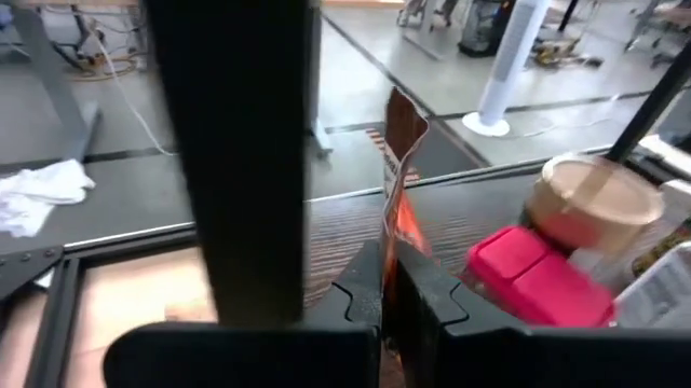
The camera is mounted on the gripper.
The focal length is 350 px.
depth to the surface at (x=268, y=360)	0.04 m
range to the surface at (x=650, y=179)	0.60 m
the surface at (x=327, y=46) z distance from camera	3.34 m
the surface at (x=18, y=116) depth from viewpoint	1.92 m
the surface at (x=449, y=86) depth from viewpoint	2.90 m
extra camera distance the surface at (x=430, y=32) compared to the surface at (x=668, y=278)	3.65 m
